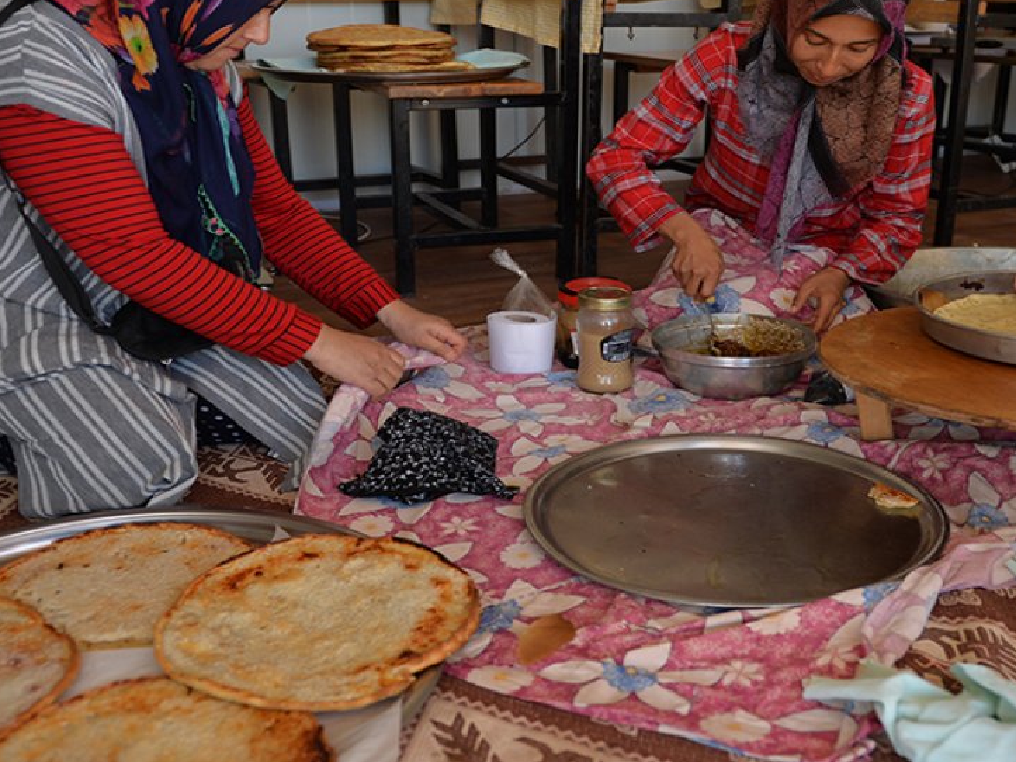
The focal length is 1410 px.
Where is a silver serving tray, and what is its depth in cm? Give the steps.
Pixel: (727, 520)
Endpoints: (523, 511), (943, 532)
Size in the image = √((943 − 523)² + (532 − 511)²) = 421 px
True size ≈ 48.3 cm
Distance from the camera = focal length × true size / size in the image = 1410 × 48.3 / 421 = 161.8 cm
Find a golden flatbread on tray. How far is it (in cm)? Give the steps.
Pixel: (319, 623)
Endpoints: (153, 646), (478, 598)
Size in the image = √((478 − 153)² + (646 − 598)²) = 329 px
True size ≈ 31.0 cm
Distance from the camera = focal length × true size / size in the image = 1410 × 31.0 / 329 = 132.9 cm
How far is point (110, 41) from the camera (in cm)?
167.7
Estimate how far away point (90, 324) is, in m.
1.740
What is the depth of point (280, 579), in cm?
139.4
